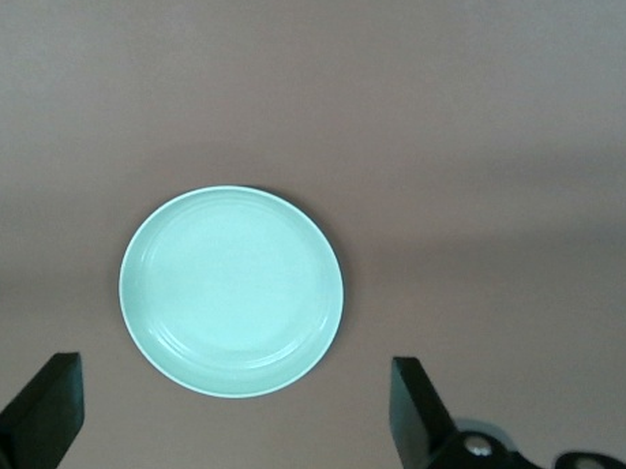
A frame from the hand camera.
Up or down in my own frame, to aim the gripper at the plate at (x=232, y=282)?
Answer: It's down.
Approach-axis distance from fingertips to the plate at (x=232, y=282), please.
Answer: 31.4 cm.
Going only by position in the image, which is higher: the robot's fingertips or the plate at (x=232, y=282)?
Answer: The plate at (x=232, y=282) is higher in the image.
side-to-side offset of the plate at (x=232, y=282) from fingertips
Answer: About 2.6 cm left.
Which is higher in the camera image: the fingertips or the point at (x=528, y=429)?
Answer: In the camera image, the fingertips appear higher than the point at (x=528, y=429).
